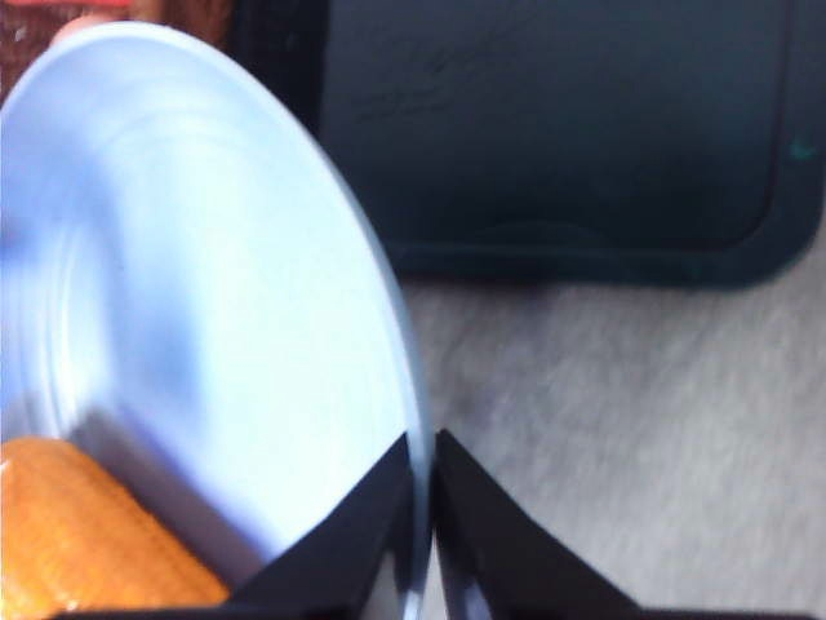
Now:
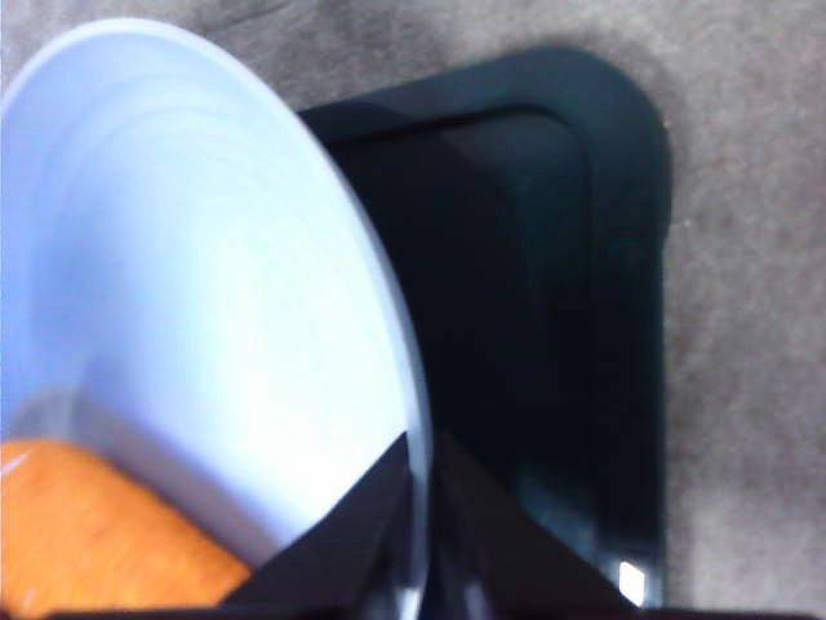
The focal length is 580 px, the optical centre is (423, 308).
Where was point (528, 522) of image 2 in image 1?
on the gripper
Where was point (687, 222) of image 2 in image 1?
out of view
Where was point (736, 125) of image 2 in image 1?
out of view
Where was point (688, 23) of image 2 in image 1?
out of view
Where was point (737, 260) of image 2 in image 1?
out of view
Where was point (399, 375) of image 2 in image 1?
moved
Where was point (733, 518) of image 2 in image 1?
out of view
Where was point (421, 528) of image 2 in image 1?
on the gripper
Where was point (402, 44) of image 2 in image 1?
out of view
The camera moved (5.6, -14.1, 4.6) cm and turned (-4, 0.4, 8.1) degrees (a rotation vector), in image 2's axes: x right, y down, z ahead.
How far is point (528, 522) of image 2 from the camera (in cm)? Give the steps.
In image 1: it moves with the camera, so can't triangulate
Depth ≈ 8.3 cm
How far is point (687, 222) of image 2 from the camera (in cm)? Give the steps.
In image 1: out of view, so can't triangulate
Depth ≈ 11.1 cm
